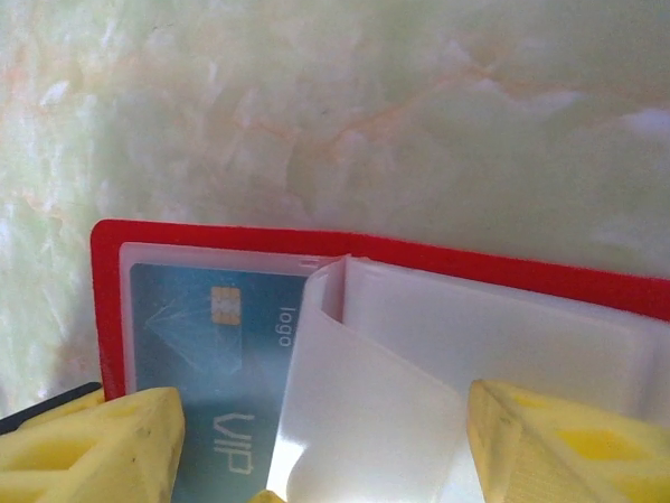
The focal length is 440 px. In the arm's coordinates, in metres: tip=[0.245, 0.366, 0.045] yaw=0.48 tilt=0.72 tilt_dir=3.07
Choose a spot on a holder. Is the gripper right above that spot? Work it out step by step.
Holder: pixel (403, 254)
Spot straight below the gripper: (370, 375)
Offset right in the picture ≈ 0.005 m
Offset up in the picture ≈ 0.030 m
Picture right, in the arm's axes = (cos(yaw), sin(yaw)) = (cos(0.48), sin(0.48)) = (0.887, 0.462)
Picture up, in the arm's axes = (-sin(yaw), cos(yaw)) = (-0.462, 0.887)
Move = offset right × picture right + offset up × picture up = 0.005 × (0.887, 0.462) + 0.030 × (-0.462, 0.887) = (-0.009, 0.029) m
Goal = tip + move = (0.245, 0.366) + (-0.009, 0.029) = (0.236, 0.395) m
Length of the move = √((-0.009)² + 0.029²) = 0.030 m
Lined up (within 0.02 m)? 0.030 ≥ 0.02, so no
